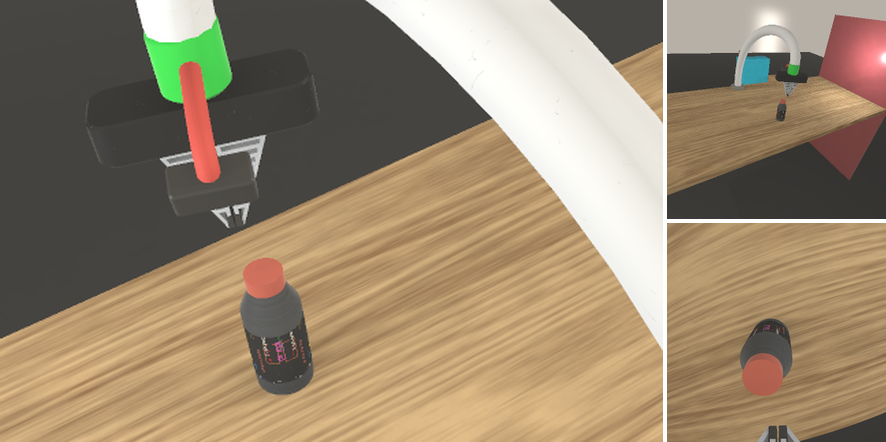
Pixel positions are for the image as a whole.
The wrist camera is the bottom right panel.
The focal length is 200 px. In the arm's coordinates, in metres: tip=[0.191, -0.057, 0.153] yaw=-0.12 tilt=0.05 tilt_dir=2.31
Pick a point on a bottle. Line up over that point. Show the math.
Bottle: pixel (766, 357)
Where the gripper would land: (779, 380)
Offset right in the picture ≈ -0.009 m
Offset up in the picture ≈ 0.033 m
Picture right, in the arm's axes = (cos(yaw), sin(yaw)) = (cos(-0.12), sin(-0.12)) = (0.993, -0.120)
Picture up, in the arm's axes = (-sin(yaw), cos(yaw)) = (0.120, 0.993)
Move = offset right · picture right + offset up · picture up = -0.009 · (0.993, -0.120) + 0.033 · (0.120, 0.993) = (-0.005, 0.034) m
New position = tip + move = (0.191, -0.057) + (-0.005, 0.034) = (0.186, -0.023) m
Length of the move = √((-0.005)² + 0.034²) = 0.034 m
Already lined up (within 0.02 m)? 0.034 ≥ 0.02, so no
